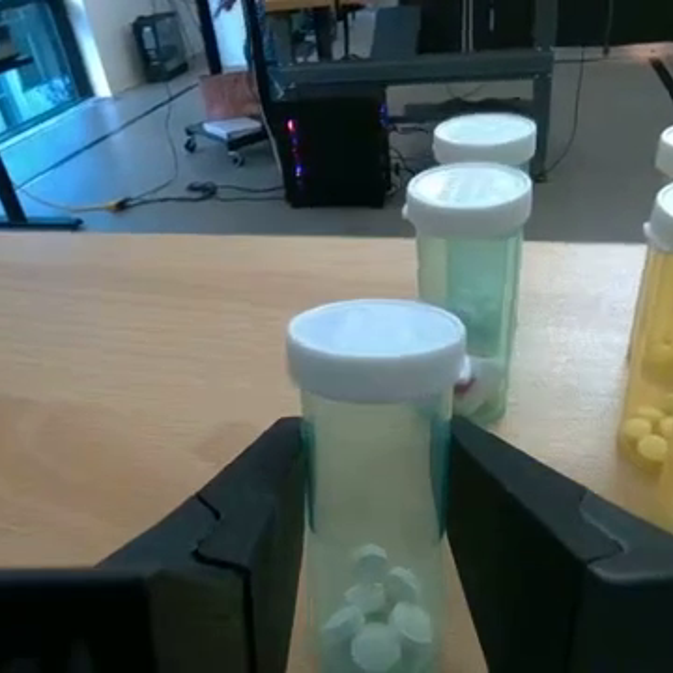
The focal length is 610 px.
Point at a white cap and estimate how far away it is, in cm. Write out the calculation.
Pixel: (374, 348)
Opposite edges: (288, 351), (464, 351)
Apparent size = 464 - 288 = 176 px
Real size: about 2.6 cm
Distance from the camera = focal length * real size / apparent size = 610 * 2.6 / 176 = 9.0 cm
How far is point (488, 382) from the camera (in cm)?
15.1
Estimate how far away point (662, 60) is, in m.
3.918
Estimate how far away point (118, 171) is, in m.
3.398
